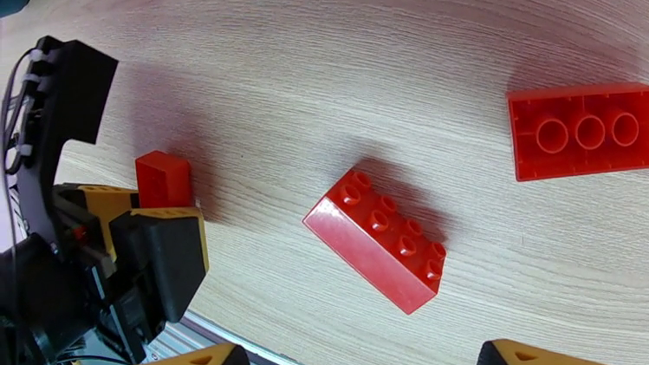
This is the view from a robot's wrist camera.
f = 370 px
Question: Hand placement for shoving the small red brick near column 163, row 178 toward the gripper: left or right side of it, from the camera's view?
A. right B. left
Answer: B

Question: Which gripper side, right or left, should face the upturned red brick near column 583, row 132 for a sideways push, as the camera sees it?
A. left B. right
Answer: B

Question: After the wrist spins the camera 180 degrees about its viewing axis, where does the small red brick near column 163, row 178 appear, right or left?
A. left B. right
Answer: B

